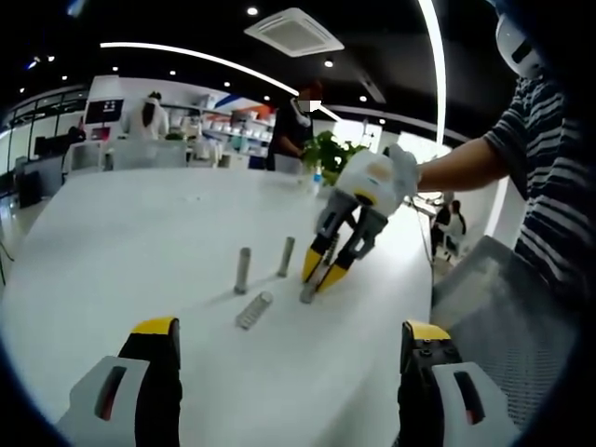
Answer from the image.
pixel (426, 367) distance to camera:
5 cm.
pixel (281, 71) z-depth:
329 cm.
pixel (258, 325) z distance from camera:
18 cm.
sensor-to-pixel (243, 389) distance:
11 cm.
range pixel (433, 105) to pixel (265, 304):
470 cm.
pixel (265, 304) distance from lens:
21 cm.
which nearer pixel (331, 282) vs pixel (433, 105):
Pixel (331, 282).
